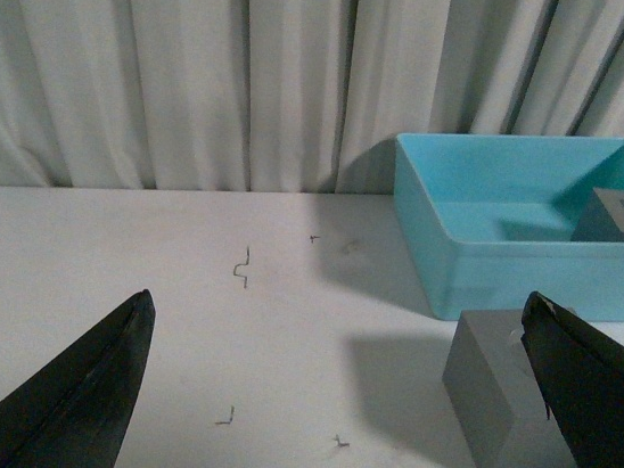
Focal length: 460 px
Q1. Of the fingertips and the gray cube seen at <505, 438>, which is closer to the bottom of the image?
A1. The gray cube seen at <505, 438>

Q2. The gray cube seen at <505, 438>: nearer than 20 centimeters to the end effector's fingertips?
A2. No

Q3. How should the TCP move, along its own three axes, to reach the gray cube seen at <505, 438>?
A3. Right 12.9 centimeters, then down 20.4 centimeters, then forward 9.5 centimeters

